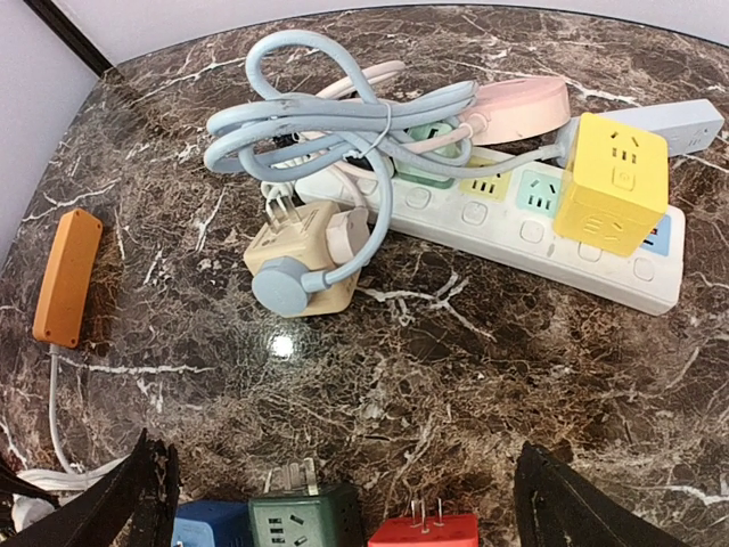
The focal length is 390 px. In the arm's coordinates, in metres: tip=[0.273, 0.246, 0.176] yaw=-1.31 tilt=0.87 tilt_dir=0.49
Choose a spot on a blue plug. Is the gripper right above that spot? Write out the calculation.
Blue plug: at (206, 523)
Spot straight below the gripper: (420, 443)
Gap right in the image ≈ -0.126 m
Gap up in the image ≈ -0.056 m
Image right, in the arm's axes = (cos(yaw), sin(yaw)) = (cos(-1.31), sin(-1.31)) = (0.258, -0.966)
Image up, in the arm's axes = (-sin(yaw), cos(yaw)) = (0.966, 0.258)
Move = gap right × image right + gap up × image up = -0.126 × (0.258, -0.966) + (-0.056) × (0.966, 0.258) = (-0.087, 0.107) m
Target = tip + move = (0.273, 0.246) + (-0.087, 0.107) = (0.186, 0.353) m
Length of the move = √((-0.087)² + 0.107²) = 0.138 m
Lined up (within 0.02 m)? 0.138 ≥ 0.02, so no
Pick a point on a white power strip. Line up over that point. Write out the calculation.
White power strip: at (497, 217)
Spot straight below the gripper: (420, 443)
Gap right in the image ≈ 0.064 m
Gap up in the image ≈ 0.144 m
Image right, in the arm's axes = (cos(yaw), sin(yaw)) = (cos(-1.31), sin(-1.31)) = (0.258, -0.966)
Image up, in the arm's axes = (-sin(yaw), cos(yaw)) = (0.966, 0.258)
Move = gap right × image right + gap up × image up = 0.064 × (0.258, -0.966) + 0.144 × (0.966, 0.258) = (0.156, -0.025) m
Target = tip + move = (0.273, 0.246) + (0.156, -0.025) = (0.429, 0.221) m
Length of the move = √(0.156² + (-0.025)²) = 0.158 m
Lined up to begin with (within 0.02 m)? 0.158 ≥ 0.02, so no
